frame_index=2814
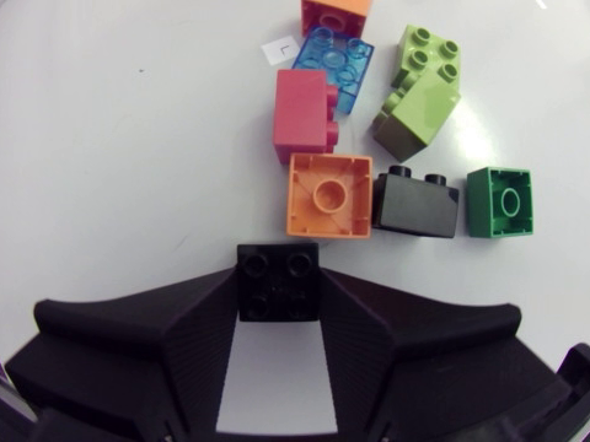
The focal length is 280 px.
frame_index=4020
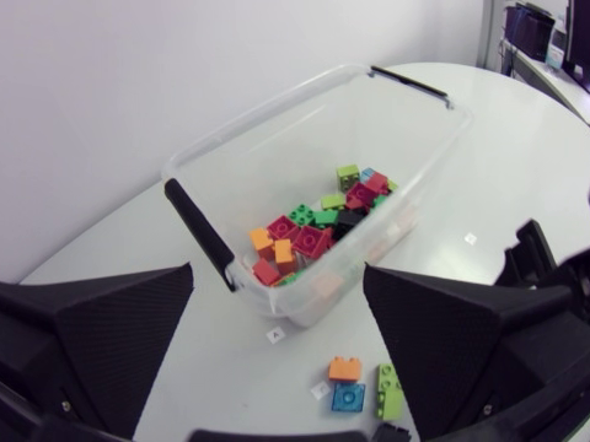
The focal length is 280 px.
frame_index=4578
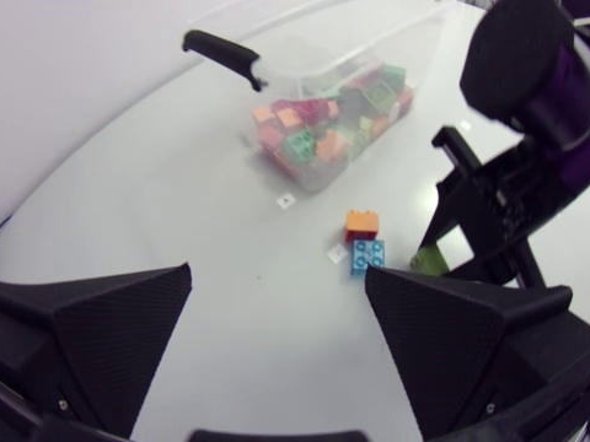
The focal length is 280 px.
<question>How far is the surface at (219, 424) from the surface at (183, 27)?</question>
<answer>15.6 inches</answer>
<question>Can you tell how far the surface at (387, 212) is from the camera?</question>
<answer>11.8 inches</answer>
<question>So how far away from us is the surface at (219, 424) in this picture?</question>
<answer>8.5 inches</answer>
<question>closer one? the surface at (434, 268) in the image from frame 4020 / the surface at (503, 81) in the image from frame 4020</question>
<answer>the surface at (434, 268) in the image from frame 4020</answer>
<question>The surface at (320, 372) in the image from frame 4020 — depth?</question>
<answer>10.8 inches</answer>
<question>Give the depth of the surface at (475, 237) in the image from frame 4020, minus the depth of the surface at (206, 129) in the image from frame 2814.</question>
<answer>8.5 inches</answer>
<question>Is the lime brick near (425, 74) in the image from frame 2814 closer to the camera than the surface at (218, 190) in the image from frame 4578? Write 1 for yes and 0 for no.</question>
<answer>1</answer>
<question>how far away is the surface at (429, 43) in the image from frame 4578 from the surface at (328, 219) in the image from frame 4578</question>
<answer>9.6 inches</answer>
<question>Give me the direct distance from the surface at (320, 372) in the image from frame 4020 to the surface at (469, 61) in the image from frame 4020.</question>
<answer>59.8 inches</answer>
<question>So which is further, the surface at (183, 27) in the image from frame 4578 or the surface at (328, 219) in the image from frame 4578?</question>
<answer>the surface at (328, 219) in the image from frame 4578</answer>
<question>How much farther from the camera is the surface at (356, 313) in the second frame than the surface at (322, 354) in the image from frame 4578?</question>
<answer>2.7 inches</answer>
